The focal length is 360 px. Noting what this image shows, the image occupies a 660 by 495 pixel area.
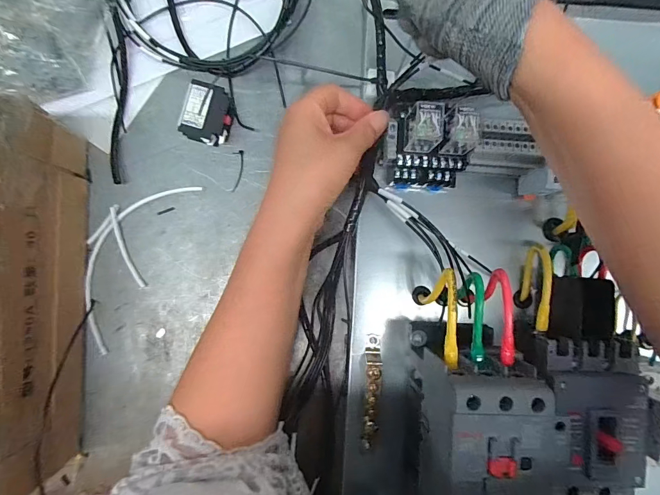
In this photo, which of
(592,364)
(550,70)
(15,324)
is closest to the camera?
(550,70)

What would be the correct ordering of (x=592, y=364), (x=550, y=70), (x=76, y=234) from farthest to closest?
(x=76, y=234) > (x=592, y=364) > (x=550, y=70)

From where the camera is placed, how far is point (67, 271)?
30.5cm

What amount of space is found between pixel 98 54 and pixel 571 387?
482mm

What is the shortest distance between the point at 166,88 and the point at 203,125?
2.43 inches

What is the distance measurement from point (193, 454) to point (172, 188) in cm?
22.1

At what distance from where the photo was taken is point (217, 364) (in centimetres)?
25.2

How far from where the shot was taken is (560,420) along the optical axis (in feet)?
0.73

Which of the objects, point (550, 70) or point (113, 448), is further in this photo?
point (113, 448)

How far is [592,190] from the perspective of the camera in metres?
0.22

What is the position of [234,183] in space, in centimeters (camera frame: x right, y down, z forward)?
(-8.9, -6.0, 33.8)

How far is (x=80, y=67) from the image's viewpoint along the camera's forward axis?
32.2 cm

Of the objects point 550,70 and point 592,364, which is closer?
point 550,70

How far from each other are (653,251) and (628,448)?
0.17 m

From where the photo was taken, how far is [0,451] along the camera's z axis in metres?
0.24

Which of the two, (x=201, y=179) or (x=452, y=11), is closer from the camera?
(x=452, y=11)

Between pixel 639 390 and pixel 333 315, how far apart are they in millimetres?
243

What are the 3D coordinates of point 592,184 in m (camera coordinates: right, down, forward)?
(0.155, -0.037, 0.214)

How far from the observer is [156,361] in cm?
33.0

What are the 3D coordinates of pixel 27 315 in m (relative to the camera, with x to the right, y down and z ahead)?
(-0.221, 0.050, 0.266)

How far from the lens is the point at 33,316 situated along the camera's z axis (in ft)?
0.89

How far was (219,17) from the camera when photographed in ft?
1.11

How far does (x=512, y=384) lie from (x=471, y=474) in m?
0.06
